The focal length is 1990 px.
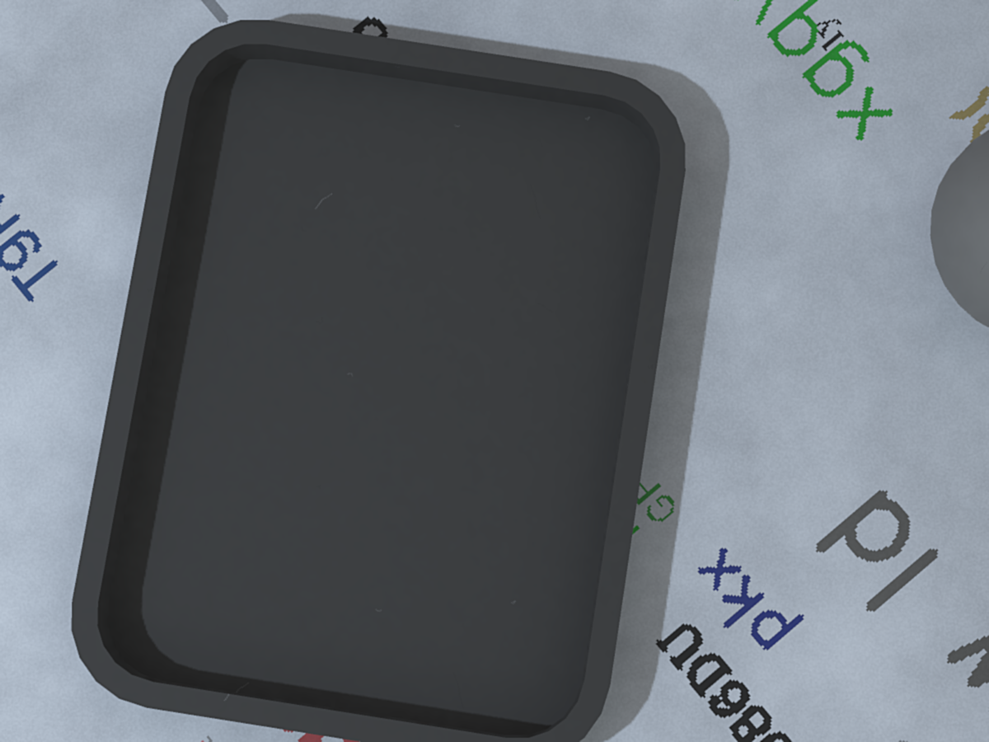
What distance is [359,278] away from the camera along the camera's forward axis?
60.6 cm

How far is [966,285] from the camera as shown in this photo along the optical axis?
56.6 cm

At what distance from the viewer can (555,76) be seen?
59.8 cm

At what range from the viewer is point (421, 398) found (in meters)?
0.601

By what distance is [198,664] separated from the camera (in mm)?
590

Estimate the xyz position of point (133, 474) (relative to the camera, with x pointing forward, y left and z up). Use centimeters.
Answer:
(59.8, 10.8, -3.1)

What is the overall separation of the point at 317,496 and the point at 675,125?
0.506 feet

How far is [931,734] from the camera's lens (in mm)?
591

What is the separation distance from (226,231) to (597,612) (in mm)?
161

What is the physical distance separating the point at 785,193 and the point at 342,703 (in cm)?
20.5

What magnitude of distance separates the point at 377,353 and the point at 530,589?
0.085 meters

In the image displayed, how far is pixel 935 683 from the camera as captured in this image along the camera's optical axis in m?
0.593

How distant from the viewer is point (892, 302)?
1.995ft

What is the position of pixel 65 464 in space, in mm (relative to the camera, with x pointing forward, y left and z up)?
(601, 130, -28)

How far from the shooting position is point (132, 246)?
2.002ft

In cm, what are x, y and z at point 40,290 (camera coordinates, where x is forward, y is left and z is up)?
(60.8, 13.9, 2.5)

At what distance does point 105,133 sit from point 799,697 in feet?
0.893

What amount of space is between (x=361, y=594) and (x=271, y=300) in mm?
93
